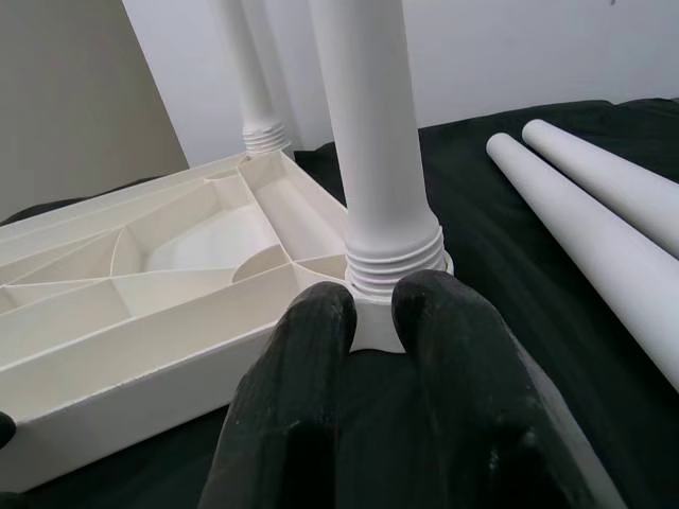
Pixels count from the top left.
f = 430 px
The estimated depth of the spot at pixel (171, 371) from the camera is 185 mm.
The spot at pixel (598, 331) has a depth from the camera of 201 mm.
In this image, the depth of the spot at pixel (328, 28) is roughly 157 mm.
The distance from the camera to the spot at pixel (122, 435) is 191 mm.
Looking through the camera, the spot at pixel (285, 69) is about 476 mm away.
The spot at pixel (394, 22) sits 157 mm from the camera.
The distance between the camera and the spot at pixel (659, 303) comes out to 176 mm.
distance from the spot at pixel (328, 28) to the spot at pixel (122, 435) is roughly 191 mm
